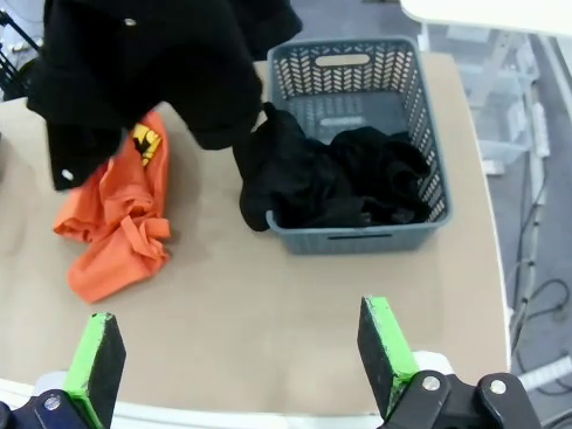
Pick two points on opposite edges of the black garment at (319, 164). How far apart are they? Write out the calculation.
Actual span ≈ 25.0 cm
Edges: (238, 168), (424, 160)
Apparent span = √((424 − 238)² + (168 − 160)²) = 186 px
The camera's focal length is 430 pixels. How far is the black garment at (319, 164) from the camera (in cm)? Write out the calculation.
Depth = focal length × actual span / apparent span = 430 × 25.0 / 186 = 57.8 cm
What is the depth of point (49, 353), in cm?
60.8
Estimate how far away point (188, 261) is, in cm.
63.2
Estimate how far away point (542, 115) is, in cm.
154.4
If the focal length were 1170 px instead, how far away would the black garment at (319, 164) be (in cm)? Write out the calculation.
Depth = focal length × actual span / apparent span = 1170 × 25.0 / 186 = 157.3 cm
